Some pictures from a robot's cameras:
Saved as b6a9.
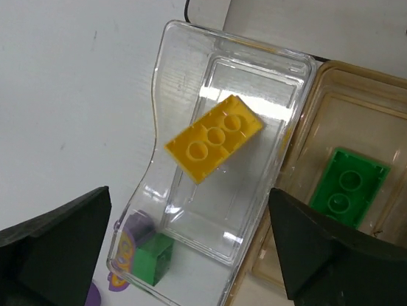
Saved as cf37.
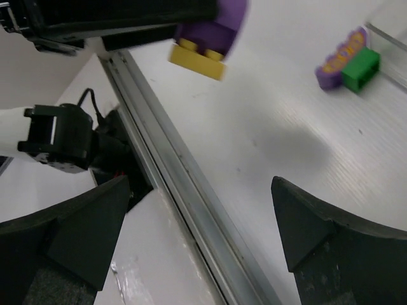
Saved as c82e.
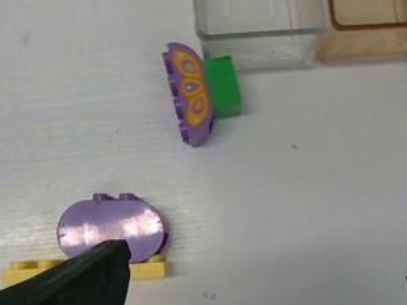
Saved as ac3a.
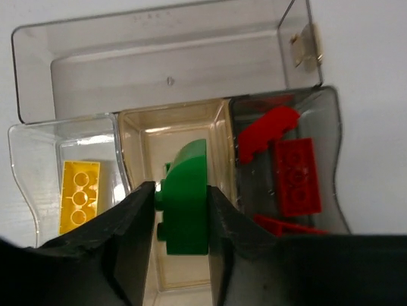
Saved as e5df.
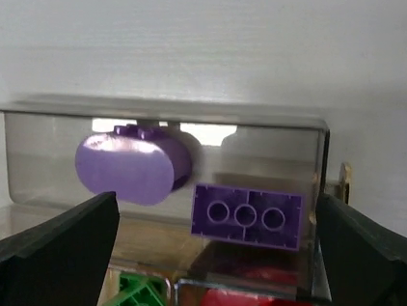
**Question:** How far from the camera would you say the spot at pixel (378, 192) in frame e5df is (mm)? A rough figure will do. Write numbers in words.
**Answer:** two hundred seventeen millimetres

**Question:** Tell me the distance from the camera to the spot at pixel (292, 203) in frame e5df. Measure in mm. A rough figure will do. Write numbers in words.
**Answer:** two hundred ten millimetres

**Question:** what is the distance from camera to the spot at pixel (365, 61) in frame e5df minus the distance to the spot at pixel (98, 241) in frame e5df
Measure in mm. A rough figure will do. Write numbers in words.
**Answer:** seventy-six millimetres

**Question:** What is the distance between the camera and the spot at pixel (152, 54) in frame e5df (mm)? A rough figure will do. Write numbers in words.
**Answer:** two hundred forty millimetres

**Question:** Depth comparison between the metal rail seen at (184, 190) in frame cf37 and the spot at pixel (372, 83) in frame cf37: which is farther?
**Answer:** the metal rail seen at (184, 190) in frame cf37

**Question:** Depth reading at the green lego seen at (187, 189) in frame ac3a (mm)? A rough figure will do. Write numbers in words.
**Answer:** one hundred thirty-two millimetres

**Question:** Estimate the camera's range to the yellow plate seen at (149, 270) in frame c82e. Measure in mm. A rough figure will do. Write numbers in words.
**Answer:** three hundred eighteen millimetres

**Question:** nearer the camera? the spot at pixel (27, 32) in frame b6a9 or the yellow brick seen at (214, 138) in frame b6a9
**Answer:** the yellow brick seen at (214, 138) in frame b6a9

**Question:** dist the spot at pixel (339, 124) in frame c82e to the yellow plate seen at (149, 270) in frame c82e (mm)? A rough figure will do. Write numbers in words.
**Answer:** one hundred sixty-five millimetres

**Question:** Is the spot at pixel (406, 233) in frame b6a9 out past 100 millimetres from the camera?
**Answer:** yes

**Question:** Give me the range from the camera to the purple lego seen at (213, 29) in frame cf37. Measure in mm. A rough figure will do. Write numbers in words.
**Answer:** one hundred forty-one millimetres

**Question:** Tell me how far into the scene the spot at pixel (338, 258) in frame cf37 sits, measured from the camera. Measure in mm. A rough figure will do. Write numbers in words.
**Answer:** seventy-two millimetres

